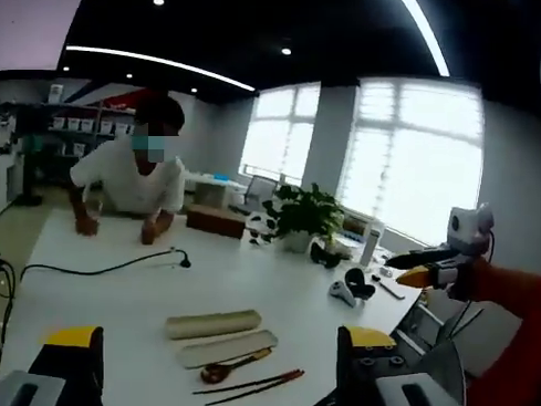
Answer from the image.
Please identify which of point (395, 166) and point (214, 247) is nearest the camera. Point (214, 247)
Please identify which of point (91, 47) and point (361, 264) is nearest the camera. Point (361, 264)
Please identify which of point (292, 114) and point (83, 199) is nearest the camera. Point (83, 199)
